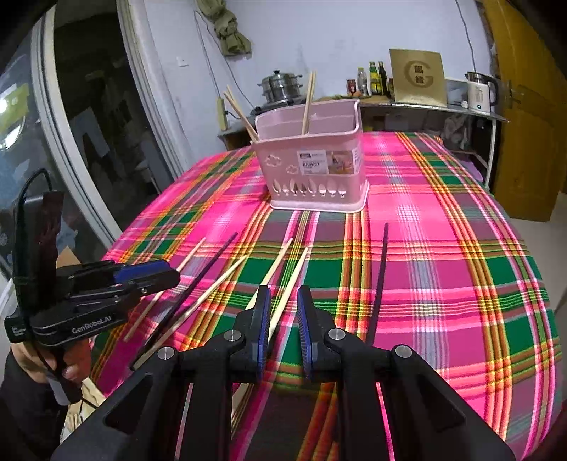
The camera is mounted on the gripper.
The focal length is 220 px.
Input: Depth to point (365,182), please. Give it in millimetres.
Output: approximately 317 mm
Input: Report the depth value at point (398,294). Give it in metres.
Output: approximately 0.175 m
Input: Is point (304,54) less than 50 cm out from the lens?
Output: no
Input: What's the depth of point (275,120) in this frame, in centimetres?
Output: approximately 31.6 cm
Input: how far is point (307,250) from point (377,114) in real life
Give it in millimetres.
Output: approximately 1397 mm
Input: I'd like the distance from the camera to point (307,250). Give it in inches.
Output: approximately 9.8 in
